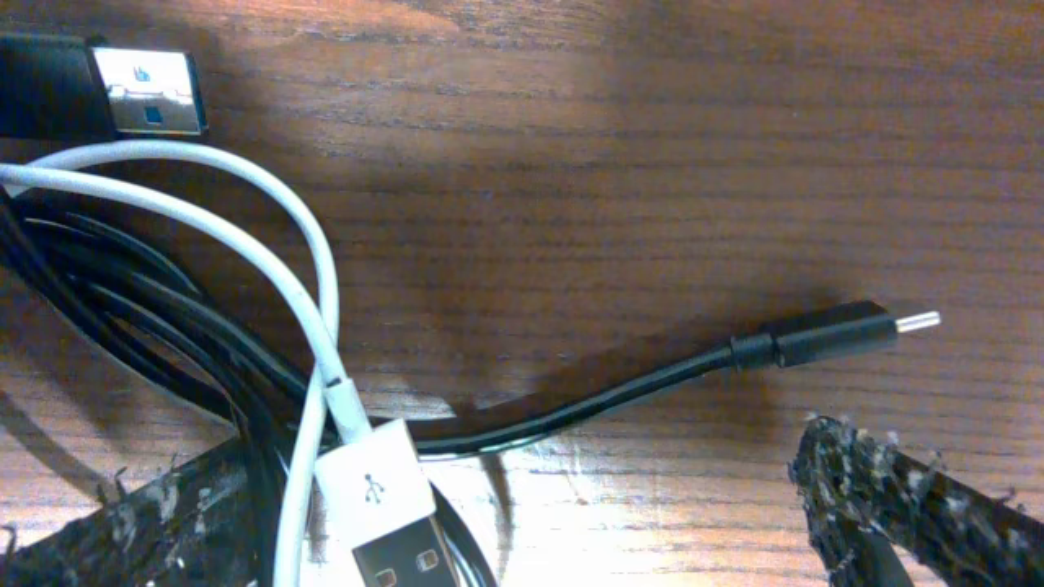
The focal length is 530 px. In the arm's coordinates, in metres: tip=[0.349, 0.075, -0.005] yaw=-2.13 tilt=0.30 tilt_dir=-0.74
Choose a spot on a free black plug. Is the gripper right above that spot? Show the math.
Free black plug: at (832, 335)
Where the gripper would land: (514, 470)
Offset right in the picture ≈ 0.056 m
Offset up in the picture ≈ 0.028 m
Picture right, in the arm's axes = (cos(yaw), sin(yaw)) = (cos(-2.13), sin(-2.13)) = (-0.531, -0.848)
Picture up, in the arm's axes = (-sin(yaw), cos(yaw)) = (0.848, -0.531)
Move = offset right × picture right + offset up × picture up = 0.056 × (-0.531, -0.848) + 0.028 × (0.848, -0.531) = (-0.006, -0.062) m
New position = tip + move = (0.349, 0.075) + (-0.006, -0.062) = (0.343, 0.013) m
Length of the move = √((-0.006)² + (-0.062)²) = 0.062 m
Lined up (within 0.02 m)? 0.062 ≥ 0.02, so no
